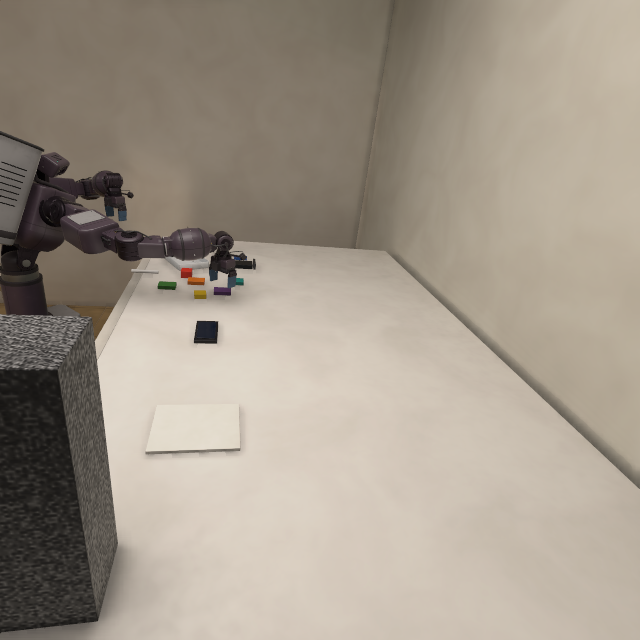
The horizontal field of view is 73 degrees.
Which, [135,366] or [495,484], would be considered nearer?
[495,484]

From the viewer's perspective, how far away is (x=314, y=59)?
304.6cm

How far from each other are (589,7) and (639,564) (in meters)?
1.566

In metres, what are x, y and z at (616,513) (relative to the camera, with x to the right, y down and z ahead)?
(0.705, 0.460, 1.023)

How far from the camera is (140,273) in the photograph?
2.082m

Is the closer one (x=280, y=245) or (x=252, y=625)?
(x=252, y=625)

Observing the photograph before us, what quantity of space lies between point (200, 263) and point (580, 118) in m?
1.677

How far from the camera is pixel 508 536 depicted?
0.926 metres

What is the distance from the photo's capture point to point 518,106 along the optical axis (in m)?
1.665

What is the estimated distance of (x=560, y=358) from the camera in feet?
4.665

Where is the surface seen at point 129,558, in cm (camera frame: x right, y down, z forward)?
(-34.6, 43.3, 78.1)

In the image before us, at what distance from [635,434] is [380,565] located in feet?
2.687

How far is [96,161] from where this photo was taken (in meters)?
3.076

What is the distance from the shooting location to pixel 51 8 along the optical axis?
266.6 centimetres

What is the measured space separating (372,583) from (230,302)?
129.3cm

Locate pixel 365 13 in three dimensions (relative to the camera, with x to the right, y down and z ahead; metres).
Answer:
(0.315, -2.124, 2.981)

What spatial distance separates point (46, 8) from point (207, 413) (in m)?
2.990

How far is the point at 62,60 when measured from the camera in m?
2.788

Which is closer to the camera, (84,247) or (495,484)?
(495,484)

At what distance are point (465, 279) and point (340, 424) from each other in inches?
44.05

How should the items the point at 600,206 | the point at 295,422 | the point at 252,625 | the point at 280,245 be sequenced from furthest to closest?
the point at 280,245 → the point at 600,206 → the point at 295,422 → the point at 252,625

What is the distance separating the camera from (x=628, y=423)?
1178mm

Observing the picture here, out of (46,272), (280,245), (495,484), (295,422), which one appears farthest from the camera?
(46,272)
